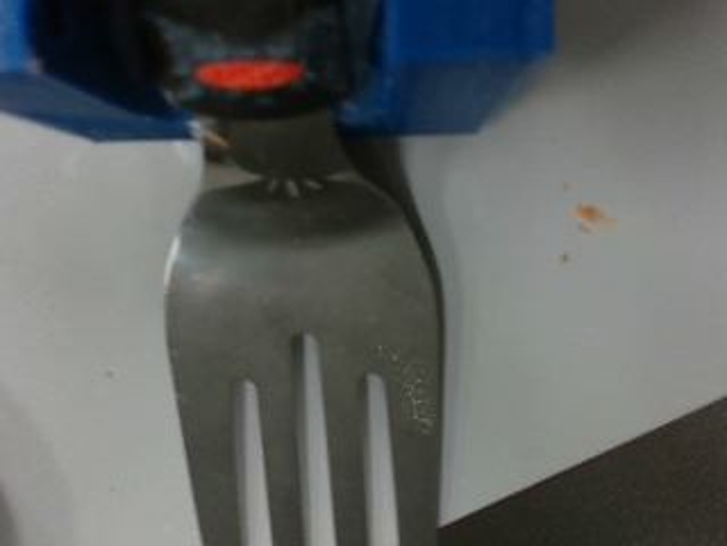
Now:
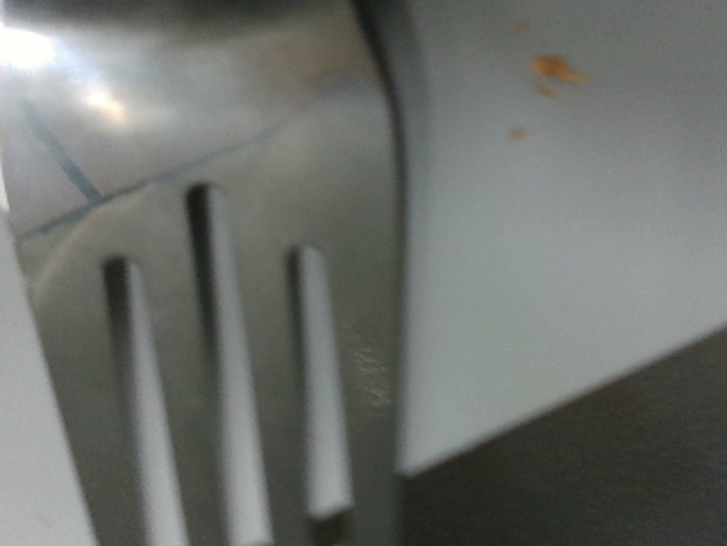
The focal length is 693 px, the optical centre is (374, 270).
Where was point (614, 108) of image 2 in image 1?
[634, 238]
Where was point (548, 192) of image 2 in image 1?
[588, 295]
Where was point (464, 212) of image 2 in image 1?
[528, 310]
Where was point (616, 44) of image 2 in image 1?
[634, 197]
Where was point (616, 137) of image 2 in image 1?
[637, 258]
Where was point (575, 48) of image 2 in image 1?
[605, 201]
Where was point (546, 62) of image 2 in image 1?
[584, 210]
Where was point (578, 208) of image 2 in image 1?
[610, 306]
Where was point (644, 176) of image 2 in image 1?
[658, 283]
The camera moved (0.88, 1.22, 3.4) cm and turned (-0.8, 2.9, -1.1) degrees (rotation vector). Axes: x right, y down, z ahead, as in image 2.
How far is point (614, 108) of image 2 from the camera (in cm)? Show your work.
In image 1: (634, 238)
Lens distortion: small
With the camera's turn undone = (634, 238) rotated by (0.8, -2.9, 1.1) degrees = (596, 234)
Shift in y = 234 - 108 = 126 px
Pixels from centre = 234 - 270 = -36 px
Depth = (focal length * move down - pixels from centre * move ahead) / shift = (693 * 1.22 - (-36) * 3.4) / 126 = (845.46 - (-122.4)) / 126 = 967.86 / 126 = 7.7 cm
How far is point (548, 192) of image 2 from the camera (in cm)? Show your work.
In image 1: (588, 295)
Lens distortion: small
With the camera's turn undone = (588, 295) rotated by (0.8, -2.9, 1.1) degrees = (550, 289)
Shift in y = 289 - 192 = 97 px
Pixels from centre = 289 - 270 = 19 px
Depth = (focal length * move down - pixels from centre * move ahead) / shift = (693 * 1.22 - 19 * 3.4) / 97 = (845.46 - 64.6) / 97 = 780.86 / 97 = 8.1 cm
